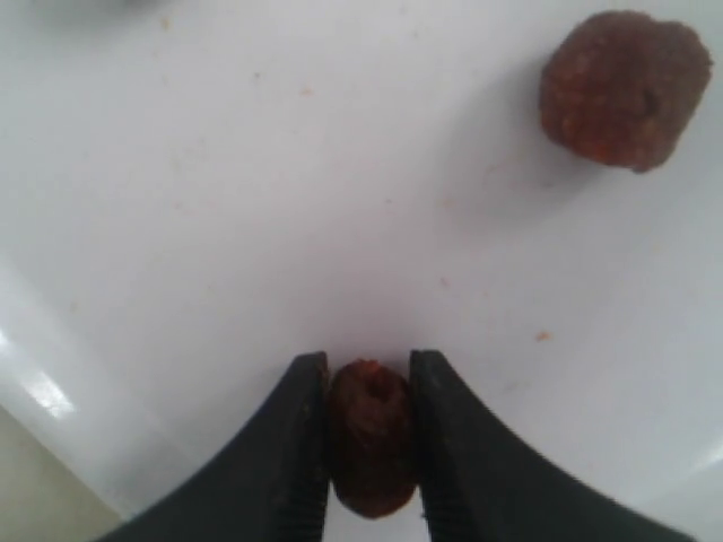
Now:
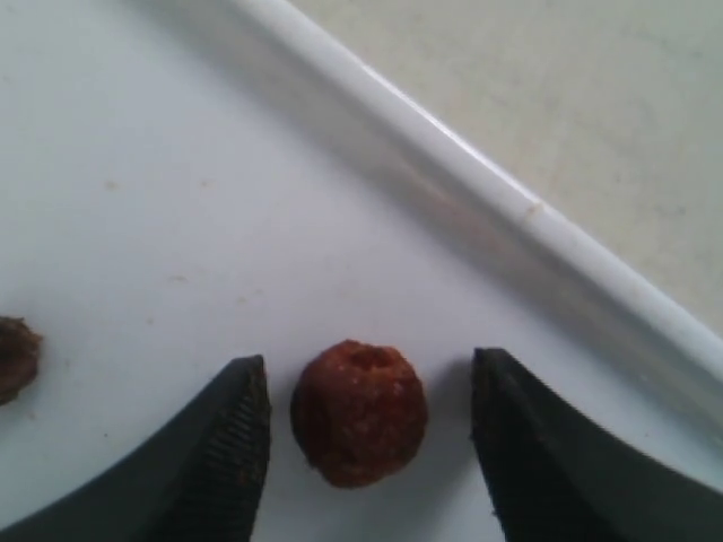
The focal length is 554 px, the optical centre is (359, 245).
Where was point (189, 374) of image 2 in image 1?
[388, 22]
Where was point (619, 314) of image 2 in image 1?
out of view
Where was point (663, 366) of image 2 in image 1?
out of view
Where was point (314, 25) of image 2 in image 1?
out of view
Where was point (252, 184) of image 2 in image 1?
out of view
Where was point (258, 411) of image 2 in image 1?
on the gripper
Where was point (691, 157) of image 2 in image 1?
out of view
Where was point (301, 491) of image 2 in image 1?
[464, 205]
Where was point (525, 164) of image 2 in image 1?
out of view
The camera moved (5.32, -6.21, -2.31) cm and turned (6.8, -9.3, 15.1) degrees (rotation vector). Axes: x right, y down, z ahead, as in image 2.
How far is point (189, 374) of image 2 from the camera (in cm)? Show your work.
Same point in image 1: (388, 22)
Lens distortion: small
Corrected for the turn = (388, 22) rotated by (-6.8, 9.3, -15.1) degrees = (426, 81)
Shift in y = 81 - 374 = -293 px
Pixels from centre = 81 - 245 = -164 px
Depth = (focal length * move down - pixels from centre * move ahead) / shift = (554 * (-6.21) - (-164) * (-2.31)) / (-293) = (-3440.34 - 378.84) / (-293) = -3819.18 / (-293) = 13.0 cm
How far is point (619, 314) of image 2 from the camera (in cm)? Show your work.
Same point in image 1: out of view, so can't triangulate
Depth by eye ~ 11.7 cm
